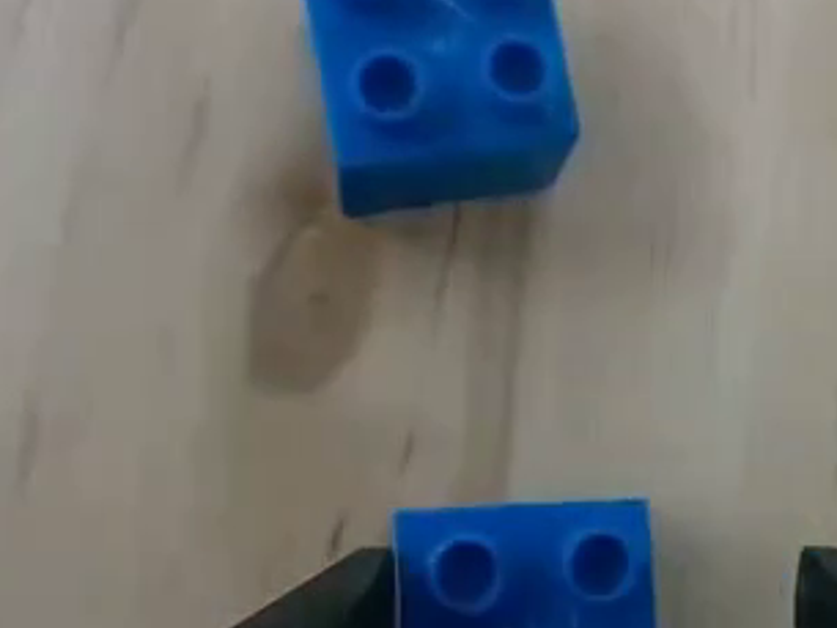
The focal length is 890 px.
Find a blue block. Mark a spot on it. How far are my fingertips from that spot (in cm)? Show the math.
Where the fingertips would meet: at (608, 594), depth ≈ 11.0 cm
Blue block: at (437, 31), depth ≈ 11.1 cm
Forward = object depth - fingertip depth = 11.1 - 11.0 = 0.1 cm
Right of the fingertips ≈ -2.1 cm
Down from the fingertips ≈ -7.0 cm
Total distance = √(forward² + right² + down²) = √(0.1² + (-2.1)² + (-7.0)²) = 7.3 cm
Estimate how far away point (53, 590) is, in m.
0.118
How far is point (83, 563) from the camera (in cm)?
11.9
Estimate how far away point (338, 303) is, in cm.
12.8
